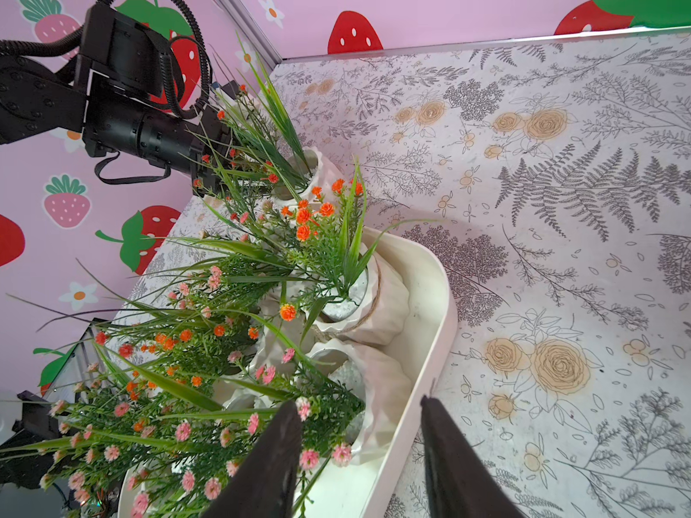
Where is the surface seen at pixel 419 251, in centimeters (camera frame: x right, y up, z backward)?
(6.5, 0.7, -25.0)

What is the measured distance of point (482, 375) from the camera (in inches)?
10.05

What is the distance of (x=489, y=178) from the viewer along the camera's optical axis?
1.053 ft

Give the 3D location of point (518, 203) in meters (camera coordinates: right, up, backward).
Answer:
(0.181, 0.054, -0.295)

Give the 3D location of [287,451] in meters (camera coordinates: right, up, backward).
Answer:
(-0.016, -0.051, -0.084)

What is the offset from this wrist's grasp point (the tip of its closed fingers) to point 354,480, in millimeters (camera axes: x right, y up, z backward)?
(4, -146, -181)

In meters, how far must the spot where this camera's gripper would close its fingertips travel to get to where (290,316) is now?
0.083

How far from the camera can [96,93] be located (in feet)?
0.938

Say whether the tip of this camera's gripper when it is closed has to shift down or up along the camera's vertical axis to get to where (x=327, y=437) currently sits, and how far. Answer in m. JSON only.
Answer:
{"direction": "down", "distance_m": 0.045}

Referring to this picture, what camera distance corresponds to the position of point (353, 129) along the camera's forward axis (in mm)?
477

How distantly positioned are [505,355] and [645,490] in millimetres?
107

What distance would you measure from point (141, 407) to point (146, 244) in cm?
53.8

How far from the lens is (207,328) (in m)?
0.251

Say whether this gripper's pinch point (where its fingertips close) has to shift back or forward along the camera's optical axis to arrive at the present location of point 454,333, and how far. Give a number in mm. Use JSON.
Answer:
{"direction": "forward", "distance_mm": 162}

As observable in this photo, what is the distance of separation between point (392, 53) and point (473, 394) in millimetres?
519

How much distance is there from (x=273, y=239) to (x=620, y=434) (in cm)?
29.9

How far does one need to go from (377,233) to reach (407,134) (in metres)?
0.206

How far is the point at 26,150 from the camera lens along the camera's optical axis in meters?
0.535

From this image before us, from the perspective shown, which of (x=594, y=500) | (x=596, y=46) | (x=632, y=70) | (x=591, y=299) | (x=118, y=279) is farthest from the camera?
(x=118, y=279)

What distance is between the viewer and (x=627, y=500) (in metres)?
0.187

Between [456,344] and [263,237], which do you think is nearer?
[263,237]

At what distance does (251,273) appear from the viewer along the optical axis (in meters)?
0.270

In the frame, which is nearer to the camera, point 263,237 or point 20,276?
point 263,237

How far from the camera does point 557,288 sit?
250 mm

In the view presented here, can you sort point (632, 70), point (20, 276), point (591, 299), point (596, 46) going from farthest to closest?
point (20, 276)
point (596, 46)
point (632, 70)
point (591, 299)

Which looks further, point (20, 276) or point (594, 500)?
point (20, 276)

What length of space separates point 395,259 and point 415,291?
0.043 m
